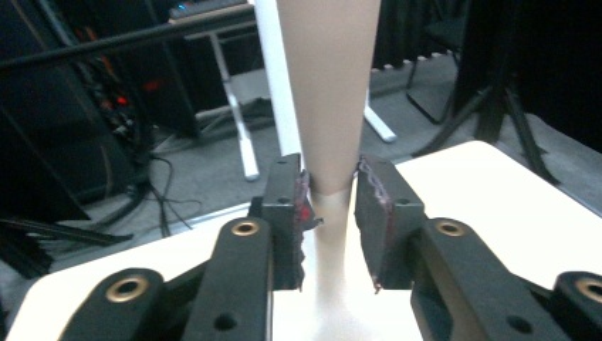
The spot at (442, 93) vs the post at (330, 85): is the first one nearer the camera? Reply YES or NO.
NO.
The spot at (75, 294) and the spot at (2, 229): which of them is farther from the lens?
spot at (2, 229)
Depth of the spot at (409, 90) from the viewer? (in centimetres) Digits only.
201.8
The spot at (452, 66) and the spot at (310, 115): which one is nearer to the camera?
spot at (310, 115)
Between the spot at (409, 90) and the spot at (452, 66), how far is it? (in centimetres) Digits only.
48.1
